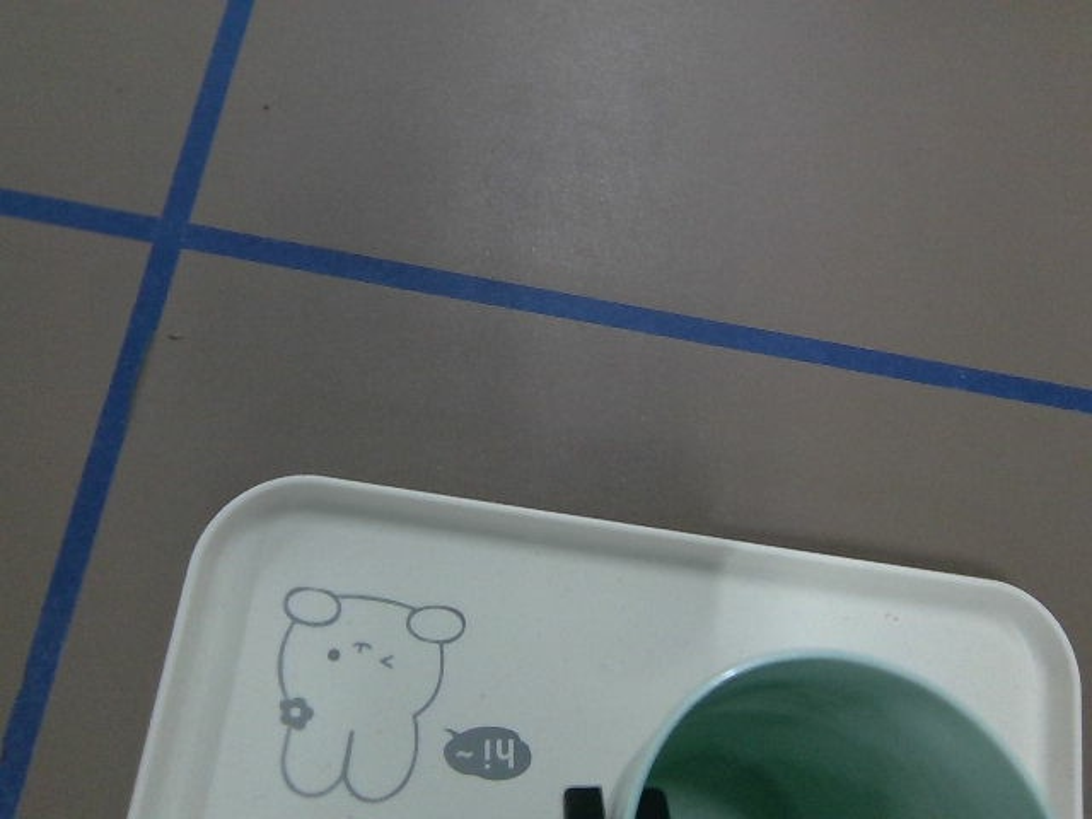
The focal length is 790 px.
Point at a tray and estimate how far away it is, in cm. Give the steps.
Location: (517, 647)
Opposite edges: (169, 647), (1070, 647)
Apparent span = 1070 - 169 = 901 px
Real span ≈ 31.4 cm
Depth = focal length · real span / apparent span = 790 · 31.4 / 901 = 27.5 cm
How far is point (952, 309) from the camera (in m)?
0.320
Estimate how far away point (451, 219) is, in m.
0.302
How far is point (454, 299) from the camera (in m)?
0.295
